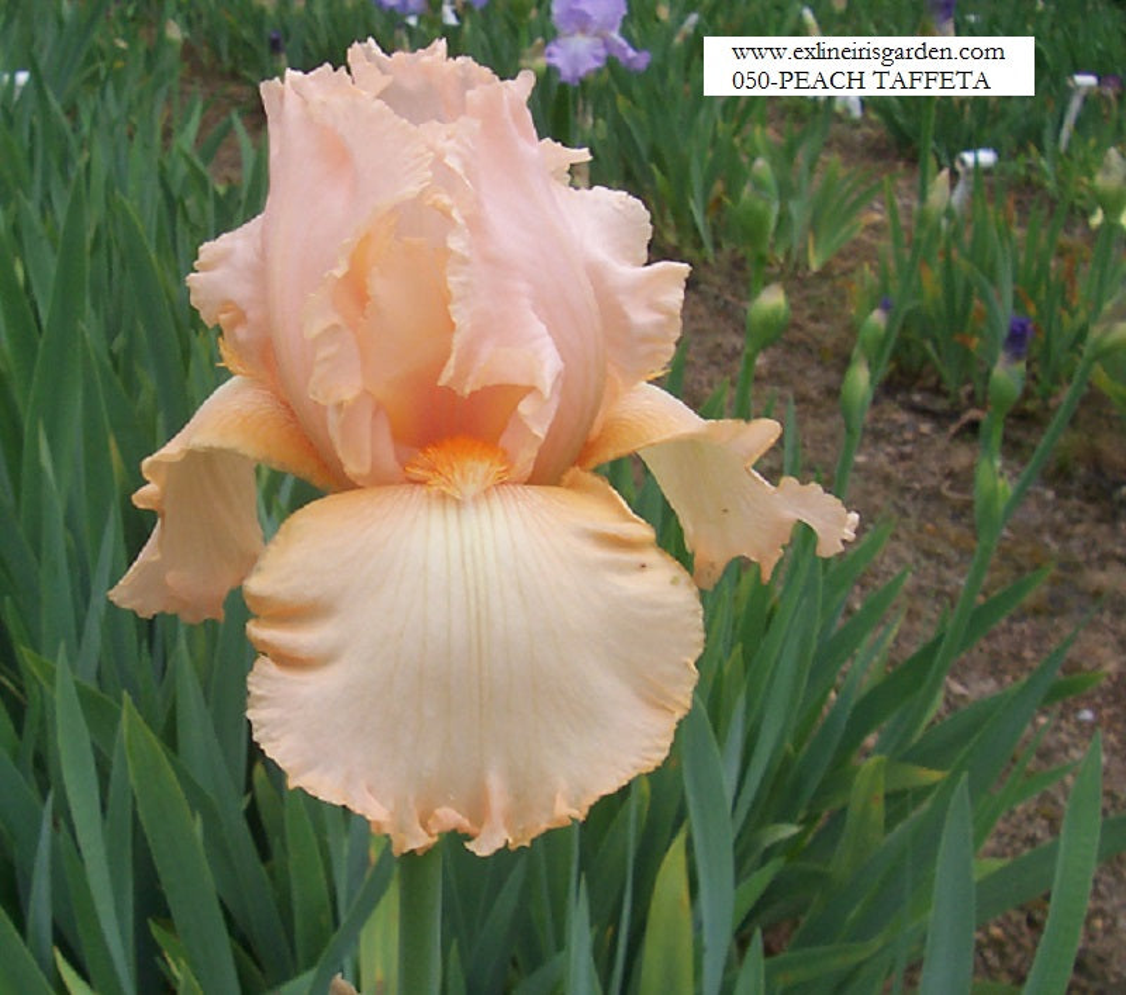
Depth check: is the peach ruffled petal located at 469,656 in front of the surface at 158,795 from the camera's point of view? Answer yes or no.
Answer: Yes.
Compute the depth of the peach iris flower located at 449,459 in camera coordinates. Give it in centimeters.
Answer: Roughly 36 centimeters.
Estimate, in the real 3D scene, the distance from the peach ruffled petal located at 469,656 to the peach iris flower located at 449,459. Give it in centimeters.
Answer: Roughly 5 centimeters.
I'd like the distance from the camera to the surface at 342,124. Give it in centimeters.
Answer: Roughly 36 centimeters.
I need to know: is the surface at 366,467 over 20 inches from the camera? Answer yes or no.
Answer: No.
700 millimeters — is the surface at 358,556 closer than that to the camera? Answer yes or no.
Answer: Yes.
